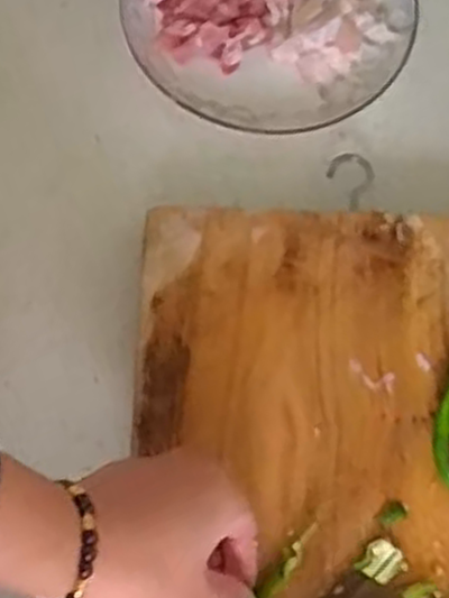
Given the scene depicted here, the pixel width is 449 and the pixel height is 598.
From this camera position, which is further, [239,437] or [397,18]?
[397,18]

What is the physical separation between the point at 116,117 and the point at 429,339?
0.234 meters

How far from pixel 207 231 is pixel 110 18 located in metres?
0.172

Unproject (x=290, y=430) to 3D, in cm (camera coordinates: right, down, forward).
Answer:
(3.4, 6.8, 46.1)

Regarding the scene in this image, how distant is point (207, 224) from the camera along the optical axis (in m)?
0.490

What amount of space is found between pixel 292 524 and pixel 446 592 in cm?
8.2

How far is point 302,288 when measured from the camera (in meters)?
0.485

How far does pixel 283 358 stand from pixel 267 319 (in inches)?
0.91

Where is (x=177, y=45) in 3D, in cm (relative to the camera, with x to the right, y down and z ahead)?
(-2.9, -15.7, 54.4)

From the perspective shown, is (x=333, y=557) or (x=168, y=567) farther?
(x=333, y=557)

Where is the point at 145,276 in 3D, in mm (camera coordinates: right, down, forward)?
(-43, -12, 478)

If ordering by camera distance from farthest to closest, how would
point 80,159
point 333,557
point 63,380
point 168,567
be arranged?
point 80,159
point 63,380
point 333,557
point 168,567

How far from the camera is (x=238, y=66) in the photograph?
0.546 m

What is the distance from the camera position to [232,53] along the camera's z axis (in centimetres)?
54.0

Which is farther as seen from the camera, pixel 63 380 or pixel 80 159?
pixel 80 159

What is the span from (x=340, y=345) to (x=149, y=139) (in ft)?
0.588

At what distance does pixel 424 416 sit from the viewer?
46.9cm

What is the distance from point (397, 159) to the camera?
1.811 ft

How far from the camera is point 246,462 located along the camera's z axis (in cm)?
45.5

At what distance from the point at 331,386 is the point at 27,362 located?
0.556 feet

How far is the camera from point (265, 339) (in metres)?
0.476

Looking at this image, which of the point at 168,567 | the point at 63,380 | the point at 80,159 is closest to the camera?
the point at 168,567

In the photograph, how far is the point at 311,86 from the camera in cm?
54.5
